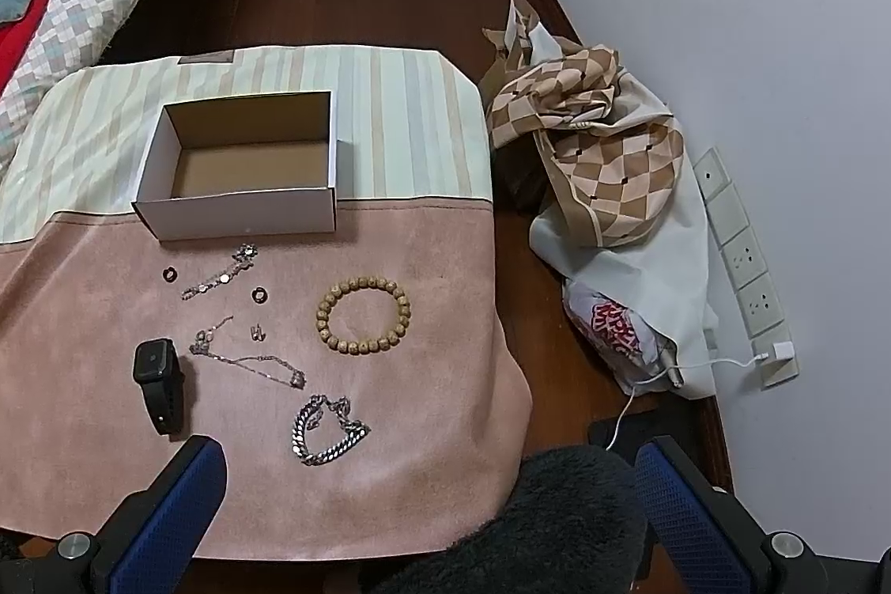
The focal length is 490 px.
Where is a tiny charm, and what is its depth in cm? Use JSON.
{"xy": [308, 418], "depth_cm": 37.6}
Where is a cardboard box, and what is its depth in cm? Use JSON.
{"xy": [229, 168], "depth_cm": 45.9}
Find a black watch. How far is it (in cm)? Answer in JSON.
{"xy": [159, 375], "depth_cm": 32.7}
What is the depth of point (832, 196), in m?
0.519
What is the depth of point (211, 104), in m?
0.415
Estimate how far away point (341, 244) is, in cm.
44.2
